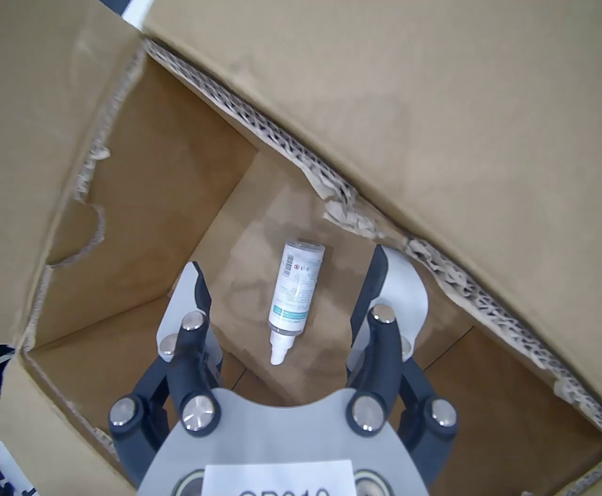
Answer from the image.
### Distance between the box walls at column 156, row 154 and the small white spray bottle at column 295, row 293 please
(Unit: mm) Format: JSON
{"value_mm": 159}

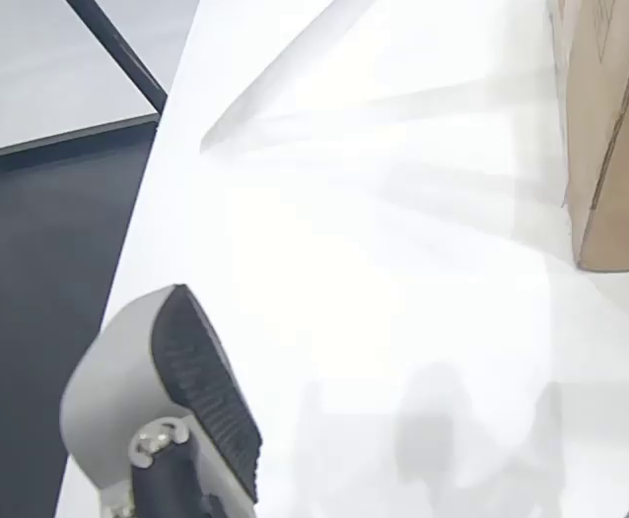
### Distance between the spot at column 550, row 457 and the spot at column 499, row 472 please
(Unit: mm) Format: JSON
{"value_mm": 24}

